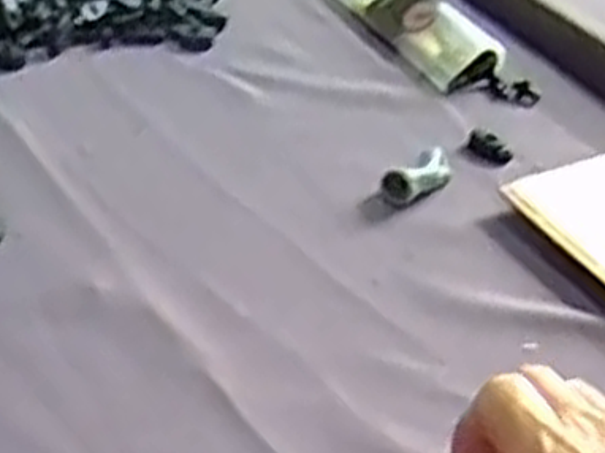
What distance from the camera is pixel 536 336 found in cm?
55.0

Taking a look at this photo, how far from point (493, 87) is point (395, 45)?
0.242ft

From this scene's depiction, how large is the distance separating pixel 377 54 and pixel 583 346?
0.286 metres

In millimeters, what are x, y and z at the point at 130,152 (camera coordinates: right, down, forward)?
(-97, -41, 656)

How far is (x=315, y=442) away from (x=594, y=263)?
0.190m

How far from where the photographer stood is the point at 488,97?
2.404 ft

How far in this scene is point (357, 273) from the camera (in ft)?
1.924

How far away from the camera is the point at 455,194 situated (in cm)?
64.5

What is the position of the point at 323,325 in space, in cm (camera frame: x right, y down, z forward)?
(1.0, 4.7, 54.9)

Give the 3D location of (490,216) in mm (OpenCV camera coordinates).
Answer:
(101, -5, 631)

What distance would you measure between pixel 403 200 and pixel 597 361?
14.8 cm

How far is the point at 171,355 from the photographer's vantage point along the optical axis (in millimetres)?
519

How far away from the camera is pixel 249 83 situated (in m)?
0.722

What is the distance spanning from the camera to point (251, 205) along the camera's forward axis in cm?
62.7

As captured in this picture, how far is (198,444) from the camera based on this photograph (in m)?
0.475

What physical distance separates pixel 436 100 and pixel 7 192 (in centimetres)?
27.0

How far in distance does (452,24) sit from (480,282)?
0.767 ft

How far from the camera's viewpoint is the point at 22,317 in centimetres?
53.3
